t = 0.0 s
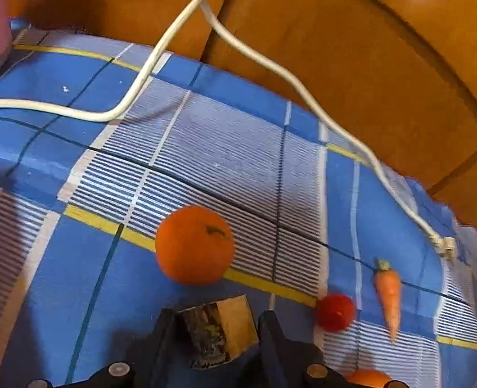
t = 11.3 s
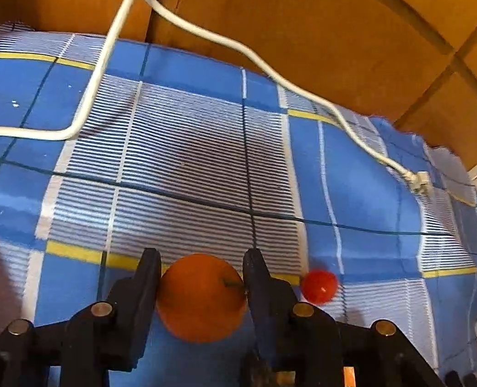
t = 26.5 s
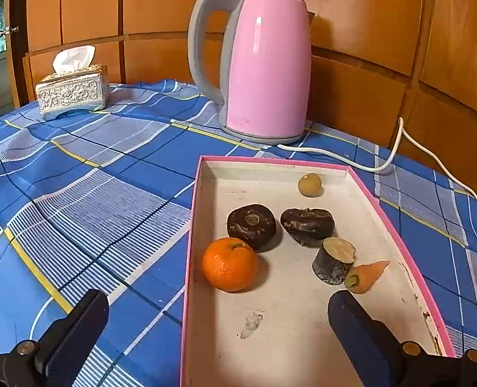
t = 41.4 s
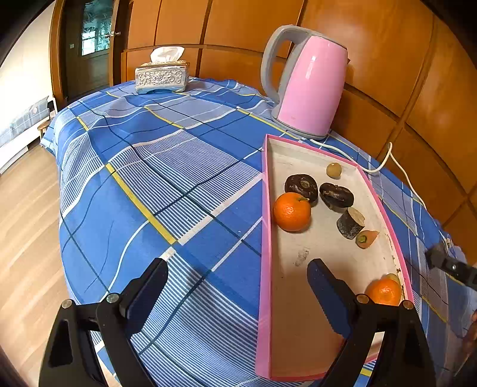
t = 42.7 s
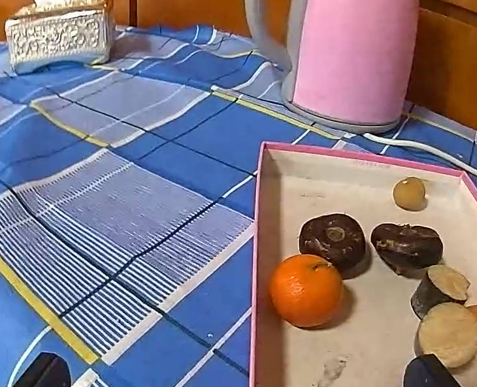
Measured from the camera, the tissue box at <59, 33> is 0.55 m away.
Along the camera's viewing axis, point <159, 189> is 0.32 m out.
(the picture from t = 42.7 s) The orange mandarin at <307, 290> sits 0.20 m from the camera.
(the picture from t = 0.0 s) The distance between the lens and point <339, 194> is 0.24 m.
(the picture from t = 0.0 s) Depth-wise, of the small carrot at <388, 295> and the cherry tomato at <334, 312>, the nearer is the cherry tomato.
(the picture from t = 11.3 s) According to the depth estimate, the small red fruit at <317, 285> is 0.18 m from the camera.
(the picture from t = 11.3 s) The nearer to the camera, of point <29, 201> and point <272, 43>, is point <29, 201>.
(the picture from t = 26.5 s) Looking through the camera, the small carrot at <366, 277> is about 0.19 m away.
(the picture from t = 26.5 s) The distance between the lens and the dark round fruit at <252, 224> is 0.22 m.
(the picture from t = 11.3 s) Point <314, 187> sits 0.24 m from the camera.
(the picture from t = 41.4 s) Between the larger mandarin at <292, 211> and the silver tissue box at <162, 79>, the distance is 0.55 m.
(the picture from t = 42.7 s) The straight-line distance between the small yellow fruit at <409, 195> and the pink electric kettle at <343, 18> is 0.19 m.
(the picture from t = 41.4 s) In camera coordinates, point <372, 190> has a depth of 0.24 m.
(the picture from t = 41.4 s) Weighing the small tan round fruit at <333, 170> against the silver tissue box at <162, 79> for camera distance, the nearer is the small tan round fruit.
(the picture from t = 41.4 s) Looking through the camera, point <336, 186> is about 0.21 m away.
